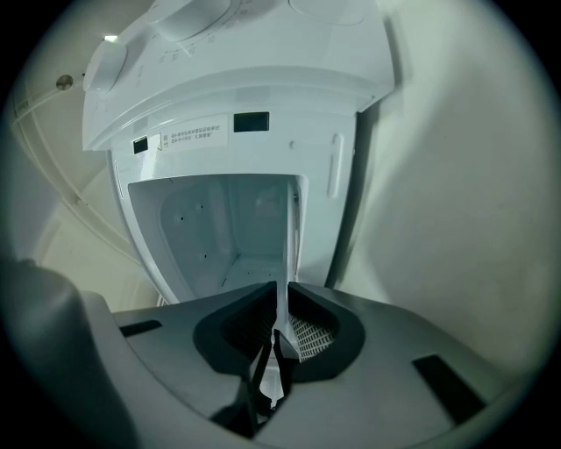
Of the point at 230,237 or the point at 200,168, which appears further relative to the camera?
the point at 230,237

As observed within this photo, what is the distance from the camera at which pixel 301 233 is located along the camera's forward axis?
0.097 meters

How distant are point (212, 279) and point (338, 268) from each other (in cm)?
28.4

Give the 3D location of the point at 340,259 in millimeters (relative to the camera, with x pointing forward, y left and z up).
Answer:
(127, -60, -39)

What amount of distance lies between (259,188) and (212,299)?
298mm

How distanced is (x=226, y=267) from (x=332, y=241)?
33.9cm

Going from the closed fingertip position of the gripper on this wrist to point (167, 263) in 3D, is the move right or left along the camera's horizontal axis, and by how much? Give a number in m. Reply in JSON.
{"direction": "left", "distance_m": 0.151}

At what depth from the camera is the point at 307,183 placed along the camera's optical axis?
0.081 m

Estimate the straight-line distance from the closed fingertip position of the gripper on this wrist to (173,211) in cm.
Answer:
18.9

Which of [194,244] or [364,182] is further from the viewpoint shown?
[194,244]

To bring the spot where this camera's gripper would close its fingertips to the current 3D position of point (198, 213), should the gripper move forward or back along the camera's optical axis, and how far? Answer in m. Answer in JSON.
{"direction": "forward", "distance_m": 0.144}

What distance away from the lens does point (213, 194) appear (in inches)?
11.58

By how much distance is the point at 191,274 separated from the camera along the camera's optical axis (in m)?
0.209

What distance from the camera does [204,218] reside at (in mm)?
274

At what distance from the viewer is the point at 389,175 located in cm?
6.6

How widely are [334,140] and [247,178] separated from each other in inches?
11.38

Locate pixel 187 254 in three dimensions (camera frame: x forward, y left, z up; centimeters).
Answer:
(20.7, 17.3, -6.0)

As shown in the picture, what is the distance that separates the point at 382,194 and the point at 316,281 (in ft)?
0.304

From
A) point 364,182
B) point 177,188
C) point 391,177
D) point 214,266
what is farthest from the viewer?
point 214,266

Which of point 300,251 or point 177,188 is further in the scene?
point 177,188

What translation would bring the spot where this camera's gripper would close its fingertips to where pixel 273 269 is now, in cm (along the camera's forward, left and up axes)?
(28.2, 2.0, -9.3)

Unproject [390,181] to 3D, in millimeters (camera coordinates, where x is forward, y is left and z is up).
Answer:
(65, -66, 24)

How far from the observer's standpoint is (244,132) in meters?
0.069

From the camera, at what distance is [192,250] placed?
227mm

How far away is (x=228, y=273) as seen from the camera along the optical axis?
34.6cm

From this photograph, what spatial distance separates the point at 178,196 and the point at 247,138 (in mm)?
183

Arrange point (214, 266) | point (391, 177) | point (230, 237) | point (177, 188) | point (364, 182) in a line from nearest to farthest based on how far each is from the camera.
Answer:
point (391, 177)
point (364, 182)
point (177, 188)
point (214, 266)
point (230, 237)
